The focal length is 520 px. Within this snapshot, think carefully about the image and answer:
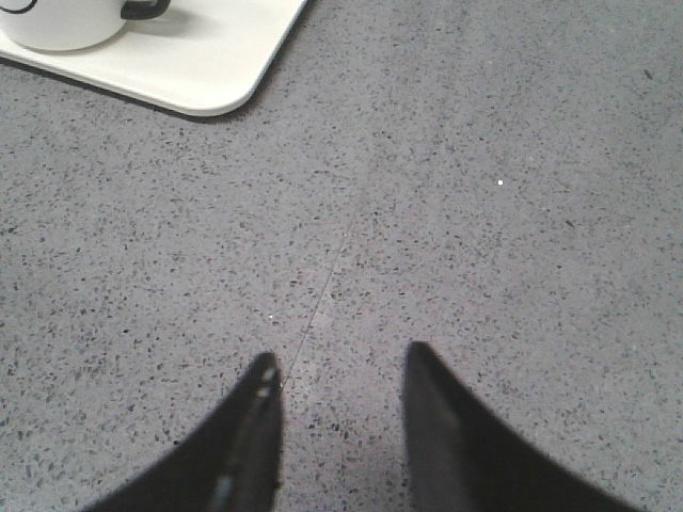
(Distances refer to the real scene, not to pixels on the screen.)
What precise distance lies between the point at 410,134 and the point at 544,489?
297mm

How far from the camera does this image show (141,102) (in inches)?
13.12

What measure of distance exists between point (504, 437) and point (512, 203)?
262mm

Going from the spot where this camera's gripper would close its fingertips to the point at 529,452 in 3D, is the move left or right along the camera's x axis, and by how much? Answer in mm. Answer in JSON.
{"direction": "right", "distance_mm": 23}

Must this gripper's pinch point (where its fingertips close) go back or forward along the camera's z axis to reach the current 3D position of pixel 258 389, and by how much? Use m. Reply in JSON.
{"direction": "back", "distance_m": 0.023}

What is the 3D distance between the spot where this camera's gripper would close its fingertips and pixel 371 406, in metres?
0.137

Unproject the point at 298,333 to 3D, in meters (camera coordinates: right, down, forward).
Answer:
(-0.020, 0.045, 0.261)

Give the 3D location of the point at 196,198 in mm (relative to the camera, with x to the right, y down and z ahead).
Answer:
(-80, -25, 298)

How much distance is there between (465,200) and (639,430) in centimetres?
14.8

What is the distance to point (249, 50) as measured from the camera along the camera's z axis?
0.368m

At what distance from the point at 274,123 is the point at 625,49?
0.288 m

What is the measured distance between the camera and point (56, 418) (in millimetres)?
229

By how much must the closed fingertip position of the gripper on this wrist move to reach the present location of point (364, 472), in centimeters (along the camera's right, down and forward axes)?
(0.8, 6.7, 11.3)

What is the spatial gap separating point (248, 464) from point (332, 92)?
31.3 cm

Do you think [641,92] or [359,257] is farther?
[641,92]

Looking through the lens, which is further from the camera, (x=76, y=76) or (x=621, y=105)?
(x=621, y=105)

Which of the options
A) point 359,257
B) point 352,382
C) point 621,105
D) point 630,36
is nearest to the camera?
point 352,382

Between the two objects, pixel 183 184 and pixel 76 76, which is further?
pixel 76 76

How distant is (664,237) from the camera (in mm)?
317

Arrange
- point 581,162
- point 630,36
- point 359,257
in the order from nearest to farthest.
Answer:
point 359,257
point 581,162
point 630,36

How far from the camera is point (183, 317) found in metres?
0.259

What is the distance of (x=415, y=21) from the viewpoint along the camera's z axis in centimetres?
40.8

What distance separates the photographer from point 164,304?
26.2 centimetres

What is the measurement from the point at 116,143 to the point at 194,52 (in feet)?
0.302

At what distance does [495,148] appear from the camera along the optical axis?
0.343 m

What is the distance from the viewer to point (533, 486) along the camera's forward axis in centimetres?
6.4

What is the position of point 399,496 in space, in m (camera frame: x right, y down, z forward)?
(0.026, 0.108, 0.226)
